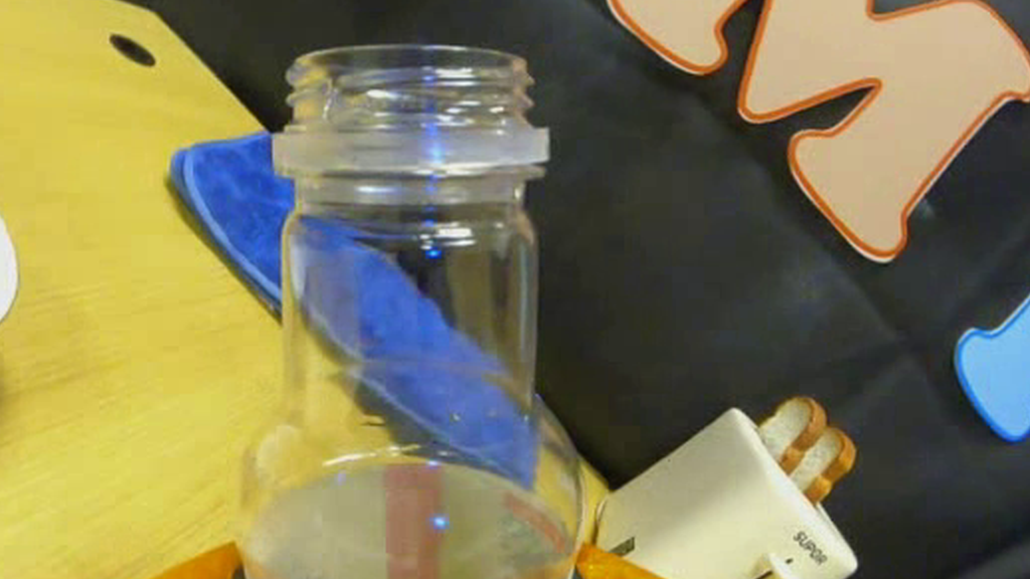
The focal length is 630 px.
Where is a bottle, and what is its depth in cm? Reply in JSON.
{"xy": [412, 496], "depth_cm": 9.0}
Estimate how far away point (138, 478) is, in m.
0.214
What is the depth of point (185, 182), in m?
0.385
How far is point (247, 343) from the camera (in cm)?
34.4
